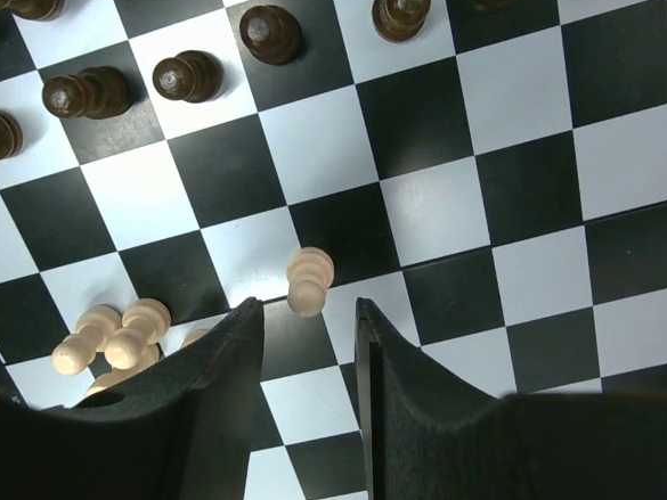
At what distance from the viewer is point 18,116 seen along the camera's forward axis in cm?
15.6

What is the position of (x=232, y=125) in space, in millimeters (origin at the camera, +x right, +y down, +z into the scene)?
(-32, -40, 156)

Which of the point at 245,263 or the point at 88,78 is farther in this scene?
the point at 245,263

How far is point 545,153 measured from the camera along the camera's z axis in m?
0.157

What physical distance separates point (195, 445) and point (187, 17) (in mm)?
124

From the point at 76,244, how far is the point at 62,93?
61 millimetres

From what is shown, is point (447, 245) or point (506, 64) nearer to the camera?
point (506, 64)

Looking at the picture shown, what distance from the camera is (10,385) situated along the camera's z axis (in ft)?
0.634

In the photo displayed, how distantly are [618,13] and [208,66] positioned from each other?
0.398 ft

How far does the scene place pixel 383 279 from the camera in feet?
0.569

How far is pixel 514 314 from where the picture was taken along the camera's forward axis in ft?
0.583

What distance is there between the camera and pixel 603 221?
165 mm

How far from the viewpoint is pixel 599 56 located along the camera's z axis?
0.147 metres

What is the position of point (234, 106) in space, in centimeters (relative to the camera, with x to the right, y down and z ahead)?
(-3.1, -4.5, 15.3)

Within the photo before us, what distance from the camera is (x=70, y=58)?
0.149 meters

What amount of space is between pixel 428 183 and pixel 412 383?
9.3cm

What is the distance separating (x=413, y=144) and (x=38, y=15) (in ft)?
0.385

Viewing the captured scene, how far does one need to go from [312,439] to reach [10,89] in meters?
0.165

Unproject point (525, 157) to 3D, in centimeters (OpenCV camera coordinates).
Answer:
(6.2, -3.0, 15.8)

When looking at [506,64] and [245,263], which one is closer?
[506,64]

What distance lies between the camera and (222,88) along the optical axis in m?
0.152
